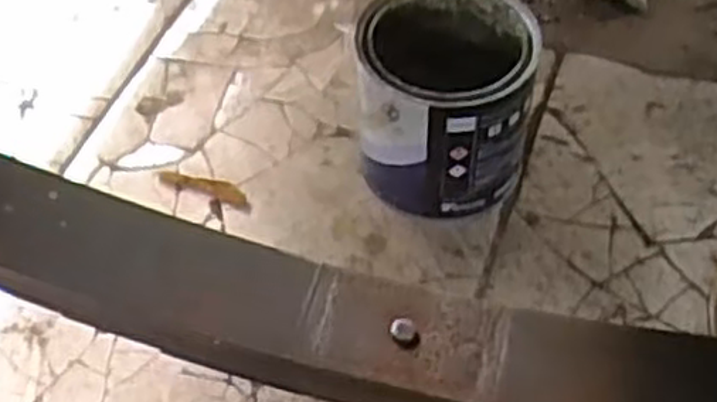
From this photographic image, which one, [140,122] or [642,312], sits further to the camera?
[140,122]

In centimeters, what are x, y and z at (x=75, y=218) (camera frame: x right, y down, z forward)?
(-14.7, 0.9, 50.1)

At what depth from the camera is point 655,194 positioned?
2.705ft

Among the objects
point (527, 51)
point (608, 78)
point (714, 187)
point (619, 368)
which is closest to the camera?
point (619, 368)

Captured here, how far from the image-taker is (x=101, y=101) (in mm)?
927

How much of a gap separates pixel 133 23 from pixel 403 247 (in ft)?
1.239

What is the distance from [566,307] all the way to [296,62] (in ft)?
1.192

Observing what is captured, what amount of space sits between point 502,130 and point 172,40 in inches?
15.16

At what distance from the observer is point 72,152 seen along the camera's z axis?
0.888m

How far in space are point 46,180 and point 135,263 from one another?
6.4cm

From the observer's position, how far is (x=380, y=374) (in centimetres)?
48.3

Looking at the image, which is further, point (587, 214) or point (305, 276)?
point (587, 214)

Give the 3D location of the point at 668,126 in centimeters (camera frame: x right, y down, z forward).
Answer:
(28.7, -6.9, 86.5)

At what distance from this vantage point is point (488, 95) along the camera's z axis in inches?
28.17

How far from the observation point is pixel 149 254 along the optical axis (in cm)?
50.3

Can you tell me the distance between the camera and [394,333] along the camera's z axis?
493 mm

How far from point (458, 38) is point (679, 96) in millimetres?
231

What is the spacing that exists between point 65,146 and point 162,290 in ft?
1.465

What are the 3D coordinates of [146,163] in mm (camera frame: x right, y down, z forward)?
(-193, -34, 872)

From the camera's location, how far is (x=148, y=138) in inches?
35.06

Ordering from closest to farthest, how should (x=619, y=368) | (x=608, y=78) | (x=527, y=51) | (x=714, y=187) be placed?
1. (x=619, y=368)
2. (x=527, y=51)
3. (x=714, y=187)
4. (x=608, y=78)

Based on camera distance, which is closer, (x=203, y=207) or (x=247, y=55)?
(x=203, y=207)

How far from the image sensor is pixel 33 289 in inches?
19.11
